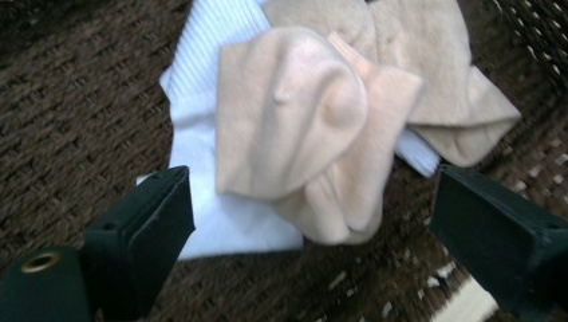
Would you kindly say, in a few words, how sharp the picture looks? Soft and slightly blurry
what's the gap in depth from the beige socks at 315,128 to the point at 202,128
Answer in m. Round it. 0.04 m
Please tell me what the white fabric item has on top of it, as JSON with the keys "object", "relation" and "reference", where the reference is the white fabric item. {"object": "beige fabric item", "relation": "on", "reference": "white fabric item"}
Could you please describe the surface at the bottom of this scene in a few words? Dark brown, woven wicker-like surface
